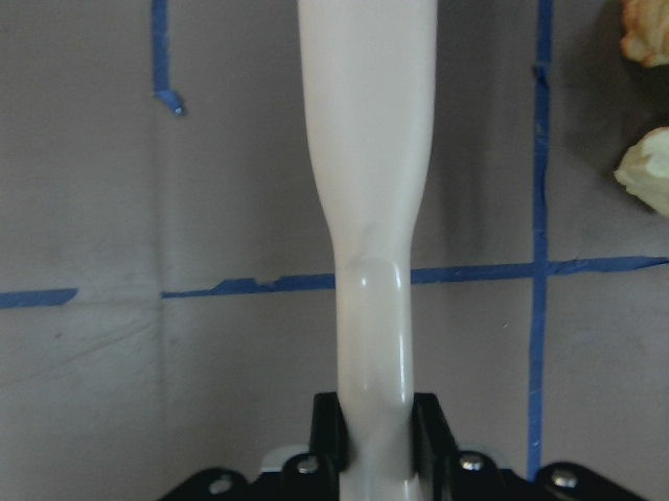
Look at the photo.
Pixel (579, 169) closer than 8 inches to the lens? Return a boolean. False
Is it more than 30 inches from the camera to pixel (475, 293)? Return a boolean. False
I want to know how far pixel (461, 296) is from the camera. [inches] A rough figure will do. 13
